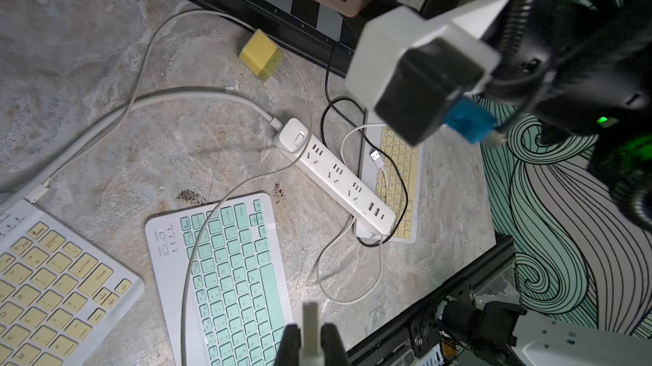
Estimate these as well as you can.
width across the white plug near (320, 164): 5 cm
point-to-point distance the yellow charger near (262, 55)–the white plug near (320, 164): 15 cm
the yellow charger depth: 33 cm
